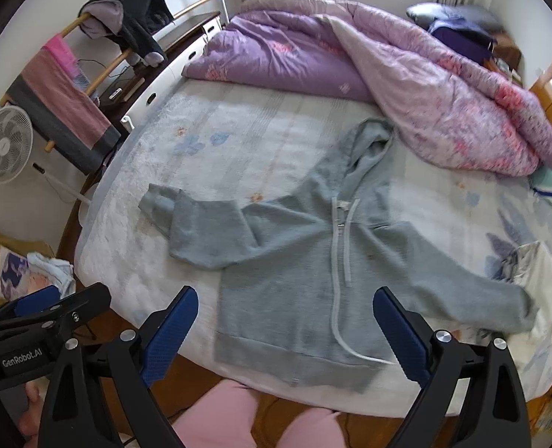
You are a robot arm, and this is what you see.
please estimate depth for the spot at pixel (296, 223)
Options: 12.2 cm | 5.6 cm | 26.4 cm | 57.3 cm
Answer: 57.3 cm
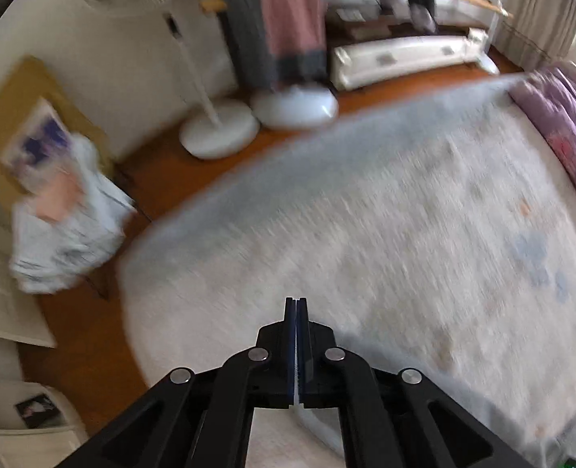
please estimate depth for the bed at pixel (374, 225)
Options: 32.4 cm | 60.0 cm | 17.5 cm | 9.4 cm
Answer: 32.4 cm
